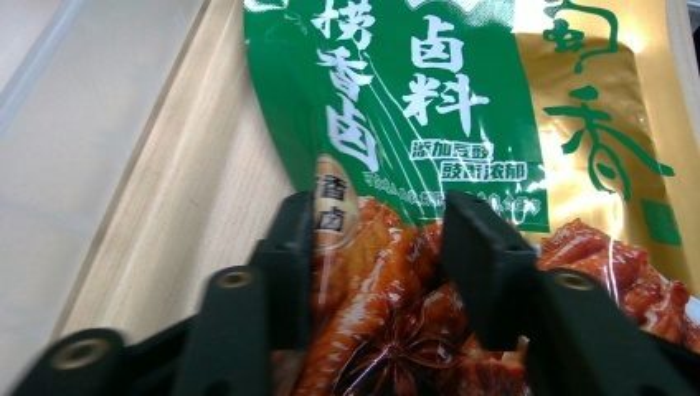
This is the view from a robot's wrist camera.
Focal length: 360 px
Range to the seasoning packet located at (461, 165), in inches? 4.4 inches.
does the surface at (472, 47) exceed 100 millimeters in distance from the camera Yes.
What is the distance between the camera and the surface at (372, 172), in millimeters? 110 millimeters.
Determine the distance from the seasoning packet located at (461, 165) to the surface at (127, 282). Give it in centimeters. 10.7 centimeters.
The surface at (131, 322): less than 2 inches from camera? No.
